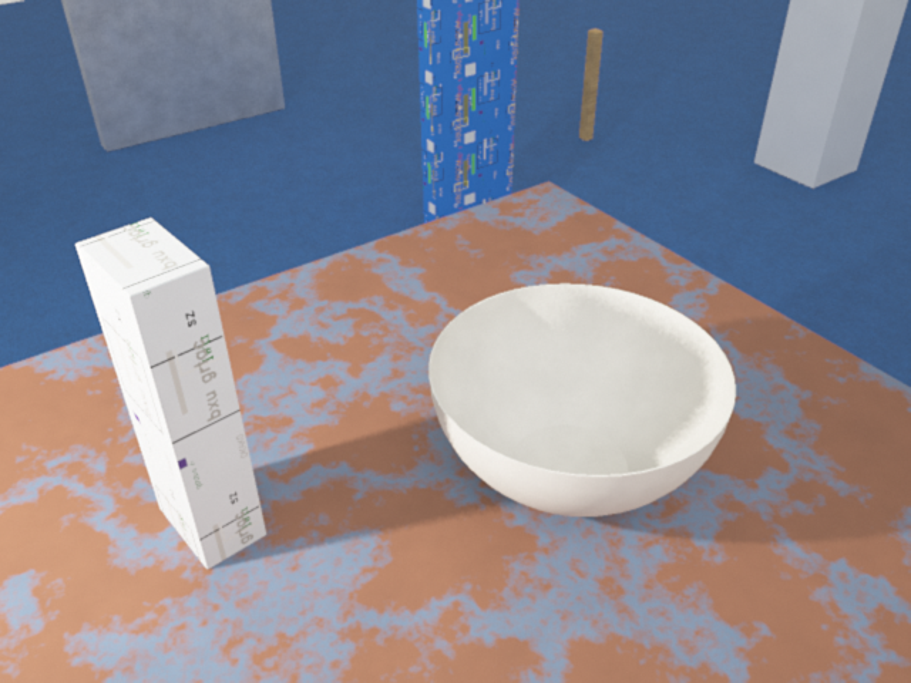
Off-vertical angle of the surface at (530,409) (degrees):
51
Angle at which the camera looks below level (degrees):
37
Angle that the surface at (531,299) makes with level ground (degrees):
84
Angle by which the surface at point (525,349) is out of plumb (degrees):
31
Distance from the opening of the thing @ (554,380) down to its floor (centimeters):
11
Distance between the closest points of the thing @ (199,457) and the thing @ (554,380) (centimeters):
14
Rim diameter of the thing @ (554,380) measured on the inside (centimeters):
24
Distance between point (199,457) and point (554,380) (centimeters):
34
